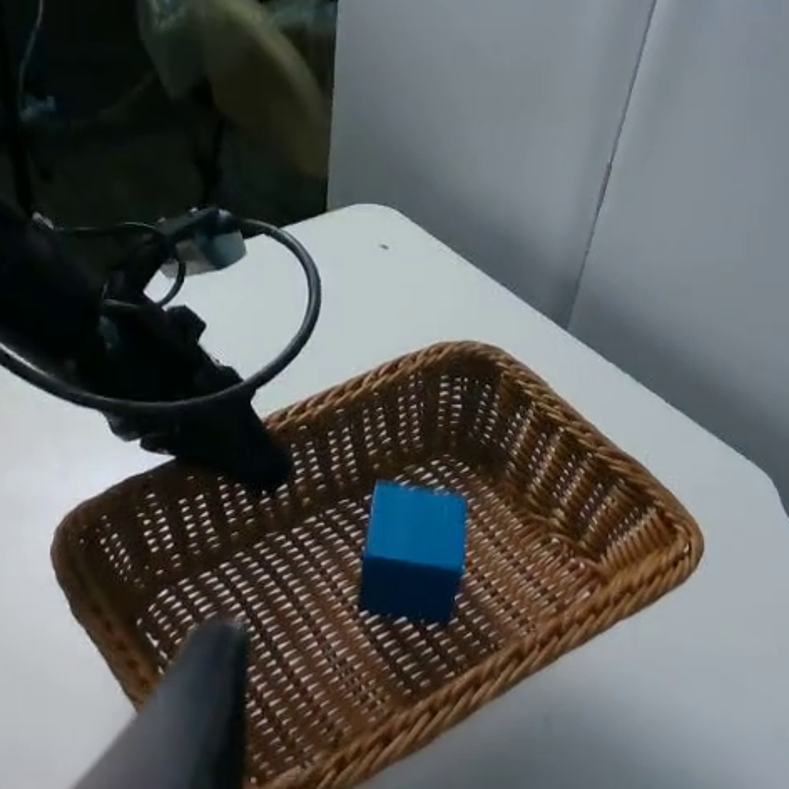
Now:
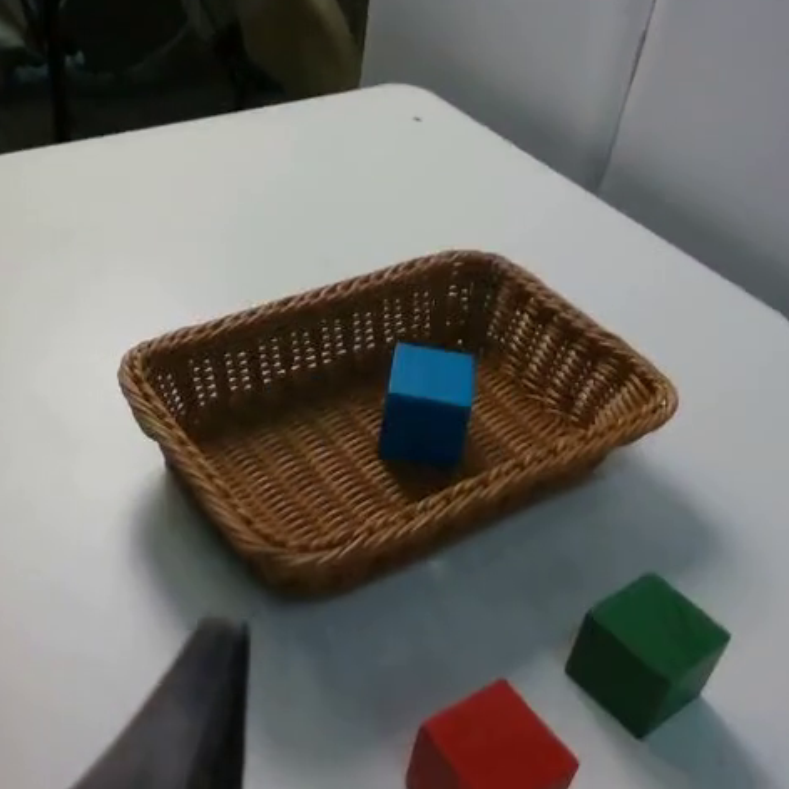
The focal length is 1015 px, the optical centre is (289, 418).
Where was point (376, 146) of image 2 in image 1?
[344, 281]
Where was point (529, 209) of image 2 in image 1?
hidden
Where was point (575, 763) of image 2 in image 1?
out of view
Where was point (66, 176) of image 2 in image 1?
hidden
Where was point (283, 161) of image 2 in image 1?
[249, 308]
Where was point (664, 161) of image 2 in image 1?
[635, 292]
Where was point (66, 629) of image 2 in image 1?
out of view
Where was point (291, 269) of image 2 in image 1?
hidden
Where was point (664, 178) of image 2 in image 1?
[635, 308]
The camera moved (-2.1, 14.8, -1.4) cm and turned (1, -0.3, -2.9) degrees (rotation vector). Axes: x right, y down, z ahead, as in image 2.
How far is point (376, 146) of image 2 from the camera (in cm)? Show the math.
In image 1: (344, 281)
Lens distortion: small
Corrected for the turn = (344, 281) rotated by (-1, 0.3, 2.9) degrees = (356, 302)
Disparity in y = 302 − 146 = 156 px
Pixels from centre = 302 − 418 = -116 px
Depth = (focal length × move down − pixels from centre × move ahead) ÷ disparity = (1015 × 14.8 − (-116) × (-1.4)) ÷ 156 = (15022 − 162.4) ÷ 156 = 14859.6 ÷ 156 = 95.3 cm
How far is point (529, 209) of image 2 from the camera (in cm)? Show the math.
In image 1: hidden, so can't triangulate
Estimated depth ≈ 89.2 cm
